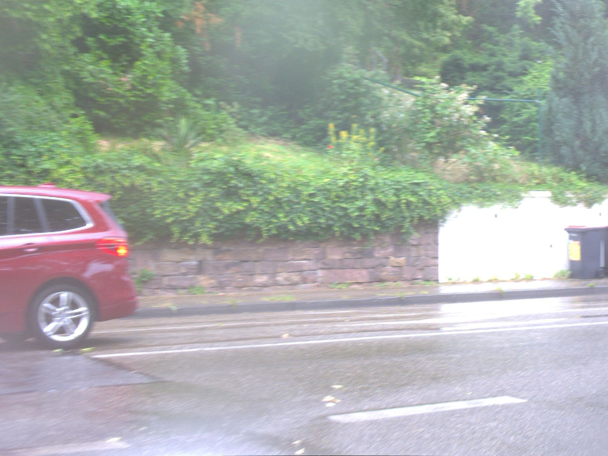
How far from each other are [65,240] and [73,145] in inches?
316

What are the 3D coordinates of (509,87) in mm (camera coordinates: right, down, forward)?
(5211, -3551, 33017)

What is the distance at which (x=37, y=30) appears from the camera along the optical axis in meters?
23.3

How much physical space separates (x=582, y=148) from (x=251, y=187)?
8.03 meters

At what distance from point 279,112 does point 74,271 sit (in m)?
15.7

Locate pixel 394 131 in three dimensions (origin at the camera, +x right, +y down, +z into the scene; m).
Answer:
(1.85, -1.97, 26.68)

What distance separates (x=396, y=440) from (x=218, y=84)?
19752 mm

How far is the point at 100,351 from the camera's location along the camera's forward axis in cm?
1228

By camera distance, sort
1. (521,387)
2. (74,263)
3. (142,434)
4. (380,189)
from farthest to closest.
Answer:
(380,189) → (74,263) → (521,387) → (142,434)

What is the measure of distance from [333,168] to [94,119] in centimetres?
471

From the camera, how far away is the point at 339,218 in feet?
74.4

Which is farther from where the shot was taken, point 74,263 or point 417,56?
point 417,56

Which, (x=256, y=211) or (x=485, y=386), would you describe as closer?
(x=485, y=386)

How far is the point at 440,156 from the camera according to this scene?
81.0ft

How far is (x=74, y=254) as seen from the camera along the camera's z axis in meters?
12.6

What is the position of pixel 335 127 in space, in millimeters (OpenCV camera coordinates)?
(671, -2133, 27825)

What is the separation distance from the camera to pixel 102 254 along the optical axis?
1275 centimetres

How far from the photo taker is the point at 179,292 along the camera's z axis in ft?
70.6

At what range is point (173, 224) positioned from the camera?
21.2 metres

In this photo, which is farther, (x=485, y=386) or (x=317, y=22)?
(x=317, y=22)

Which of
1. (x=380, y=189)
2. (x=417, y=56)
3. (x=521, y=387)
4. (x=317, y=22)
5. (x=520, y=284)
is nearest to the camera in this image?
(x=521, y=387)

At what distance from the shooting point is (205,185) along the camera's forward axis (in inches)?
843

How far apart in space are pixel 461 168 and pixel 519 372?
47.4ft
